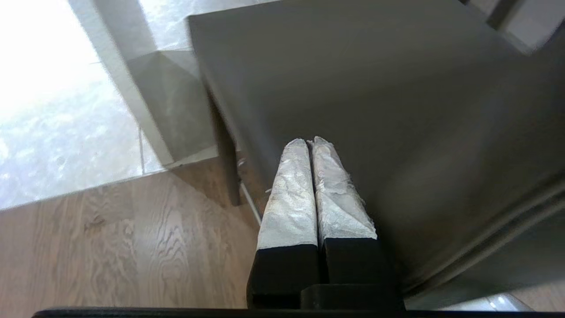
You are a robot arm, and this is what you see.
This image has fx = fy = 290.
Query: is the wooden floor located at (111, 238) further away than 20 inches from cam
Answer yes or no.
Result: Yes
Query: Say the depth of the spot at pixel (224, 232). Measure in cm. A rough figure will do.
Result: The spot at pixel (224, 232) sits about 83 centimetres away.
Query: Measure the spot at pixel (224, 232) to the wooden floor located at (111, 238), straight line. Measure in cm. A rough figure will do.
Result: It's about 32 centimetres.
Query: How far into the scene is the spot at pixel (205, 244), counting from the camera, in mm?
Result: It's 811 millimetres away.
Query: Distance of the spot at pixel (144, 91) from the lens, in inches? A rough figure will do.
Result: Maybe 28 inches.
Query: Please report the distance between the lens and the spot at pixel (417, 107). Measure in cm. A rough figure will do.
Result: About 33 centimetres from the camera.
